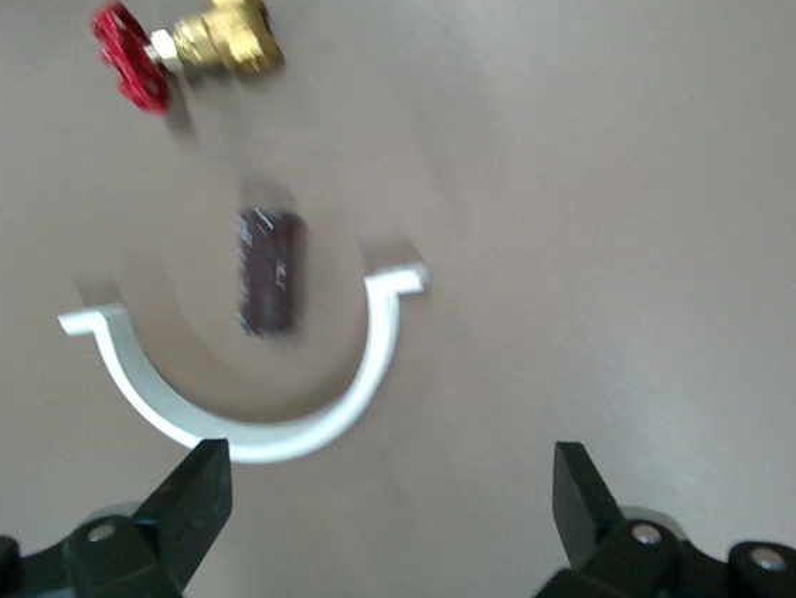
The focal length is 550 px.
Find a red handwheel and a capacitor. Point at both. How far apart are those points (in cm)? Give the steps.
Red handwheel: at (150, 84), depth ≈ 25.9 cm
Capacitor: at (268, 271), depth ≈ 27.6 cm
Gap across the image ≈ 10.3 cm
Depth gap = 27.6 - 25.9 = 1.7 cm
Straight-line distance = sqrt(gap across the image^2 + depth gap^2) = sqrt(10.3^2 + 1.7^2) = 10.4 cm
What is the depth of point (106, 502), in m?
0.341
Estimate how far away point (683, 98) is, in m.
0.258
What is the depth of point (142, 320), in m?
0.315
